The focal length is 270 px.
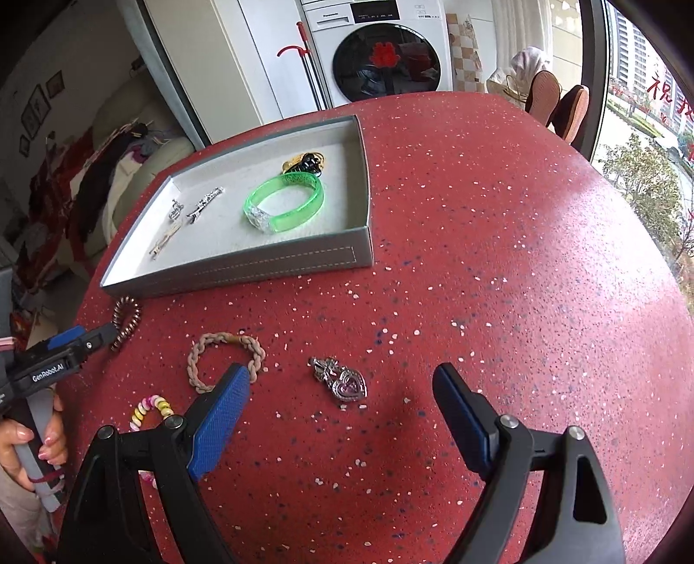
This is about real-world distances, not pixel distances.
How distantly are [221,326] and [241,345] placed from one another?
0.027 metres

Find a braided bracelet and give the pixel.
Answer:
[226,360]

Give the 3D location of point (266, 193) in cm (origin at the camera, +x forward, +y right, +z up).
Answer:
(24.8, -7.3, 10.3)

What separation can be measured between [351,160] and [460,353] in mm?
223

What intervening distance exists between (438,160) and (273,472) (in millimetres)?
298

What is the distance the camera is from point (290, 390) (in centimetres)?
14.6

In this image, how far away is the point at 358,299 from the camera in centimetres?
16.9

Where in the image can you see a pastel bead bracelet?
[150, 410]

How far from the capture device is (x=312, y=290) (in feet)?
0.592

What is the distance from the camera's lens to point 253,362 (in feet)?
0.501

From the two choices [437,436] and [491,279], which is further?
[491,279]

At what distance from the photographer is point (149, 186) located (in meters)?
0.443

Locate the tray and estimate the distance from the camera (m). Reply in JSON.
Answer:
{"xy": [278, 265], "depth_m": 0.178}

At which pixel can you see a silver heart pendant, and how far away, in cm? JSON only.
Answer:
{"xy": [343, 380], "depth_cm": 13.7}

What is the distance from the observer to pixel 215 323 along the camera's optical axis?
0.606 ft

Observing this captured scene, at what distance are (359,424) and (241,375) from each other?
6.6 centimetres

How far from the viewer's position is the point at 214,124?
2.833ft

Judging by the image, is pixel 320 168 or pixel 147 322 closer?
pixel 147 322

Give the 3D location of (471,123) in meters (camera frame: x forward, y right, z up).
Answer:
(0.277, 0.181, 0.237)

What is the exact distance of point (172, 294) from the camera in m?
0.213

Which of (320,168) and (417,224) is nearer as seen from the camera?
(417,224)
